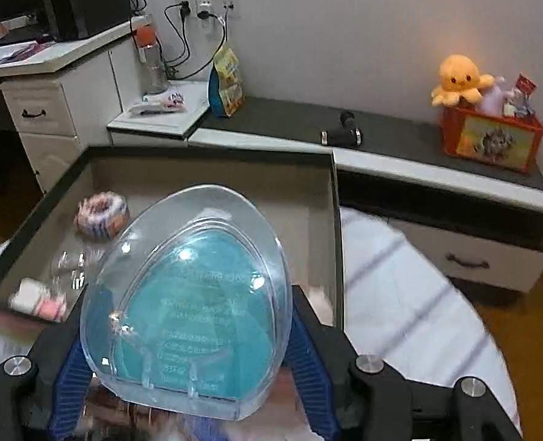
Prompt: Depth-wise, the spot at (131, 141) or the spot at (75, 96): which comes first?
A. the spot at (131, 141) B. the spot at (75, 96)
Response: B. the spot at (75, 96)

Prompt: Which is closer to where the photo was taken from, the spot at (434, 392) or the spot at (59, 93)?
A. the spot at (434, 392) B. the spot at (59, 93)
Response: A. the spot at (434, 392)

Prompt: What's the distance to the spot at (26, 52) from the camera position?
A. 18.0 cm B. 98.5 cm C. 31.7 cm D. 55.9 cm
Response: B. 98.5 cm

